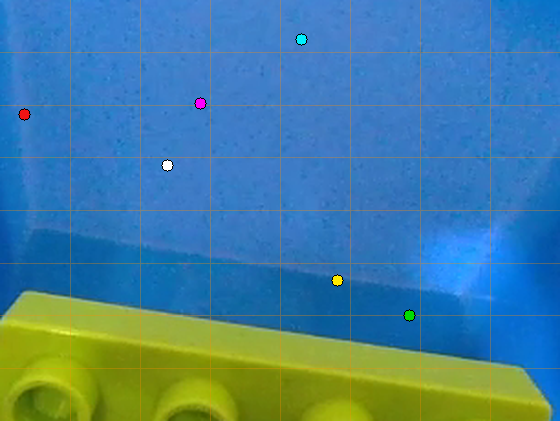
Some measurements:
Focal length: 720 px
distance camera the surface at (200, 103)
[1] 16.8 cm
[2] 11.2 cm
1
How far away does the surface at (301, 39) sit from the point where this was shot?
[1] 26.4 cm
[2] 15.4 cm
2
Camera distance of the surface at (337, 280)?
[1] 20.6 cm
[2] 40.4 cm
1
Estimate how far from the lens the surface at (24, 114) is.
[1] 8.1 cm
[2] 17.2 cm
2
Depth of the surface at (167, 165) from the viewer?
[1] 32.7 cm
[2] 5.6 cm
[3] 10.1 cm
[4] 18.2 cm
4
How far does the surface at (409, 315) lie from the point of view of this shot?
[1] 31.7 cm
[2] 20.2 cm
2
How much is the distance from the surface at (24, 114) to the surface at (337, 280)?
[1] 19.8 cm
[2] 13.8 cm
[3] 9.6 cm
3
